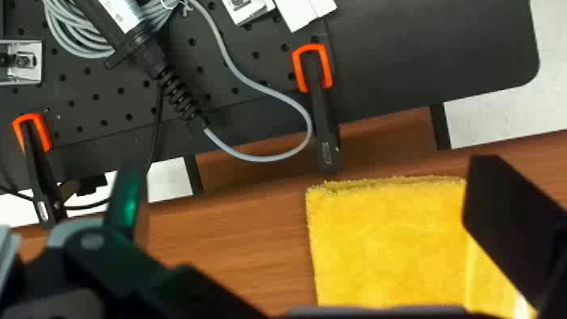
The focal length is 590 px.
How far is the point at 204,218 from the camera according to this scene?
52.1 centimetres

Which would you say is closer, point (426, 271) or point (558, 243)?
point (558, 243)

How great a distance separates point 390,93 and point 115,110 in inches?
9.86

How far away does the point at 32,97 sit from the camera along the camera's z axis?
1.786ft

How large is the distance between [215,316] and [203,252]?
450 mm

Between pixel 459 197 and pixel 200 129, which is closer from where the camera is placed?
pixel 459 197

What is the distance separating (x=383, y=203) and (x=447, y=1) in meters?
0.175

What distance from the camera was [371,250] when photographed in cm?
50.0

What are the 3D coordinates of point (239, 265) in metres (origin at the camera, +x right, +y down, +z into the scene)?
(-0.040, 0.094, 0.530)

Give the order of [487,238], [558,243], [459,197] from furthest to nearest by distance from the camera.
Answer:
[459,197] > [487,238] > [558,243]

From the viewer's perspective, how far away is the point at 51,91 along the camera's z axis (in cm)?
54.0

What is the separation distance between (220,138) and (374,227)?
0.526 ft

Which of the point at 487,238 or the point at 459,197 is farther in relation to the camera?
the point at 459,197

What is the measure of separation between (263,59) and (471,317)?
430mm

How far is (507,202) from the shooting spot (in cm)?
15.0

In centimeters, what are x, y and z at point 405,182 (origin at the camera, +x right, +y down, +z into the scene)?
(9.4, 1.7, 47.7)

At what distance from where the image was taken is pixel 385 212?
482mm

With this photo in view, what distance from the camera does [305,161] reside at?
0.547 m

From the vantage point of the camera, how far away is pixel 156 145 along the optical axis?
554 mm

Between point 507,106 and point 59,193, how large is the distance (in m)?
0.981

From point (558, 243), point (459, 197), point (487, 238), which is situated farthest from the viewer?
point (459, 197)

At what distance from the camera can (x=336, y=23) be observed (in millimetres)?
506

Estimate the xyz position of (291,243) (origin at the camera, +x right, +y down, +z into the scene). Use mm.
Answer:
(5, 72, 521)
